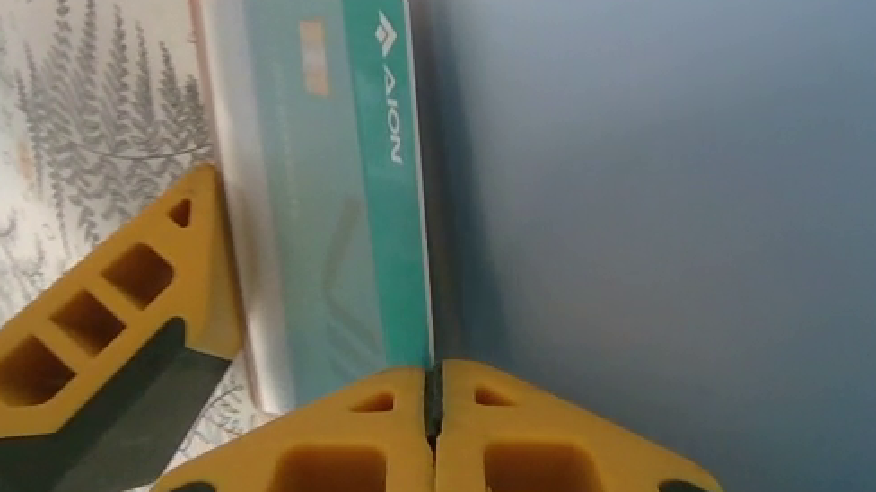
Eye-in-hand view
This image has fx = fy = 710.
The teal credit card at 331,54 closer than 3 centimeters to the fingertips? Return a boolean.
false
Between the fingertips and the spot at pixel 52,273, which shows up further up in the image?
the spot at pixel 52,273
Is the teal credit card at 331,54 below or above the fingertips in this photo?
above
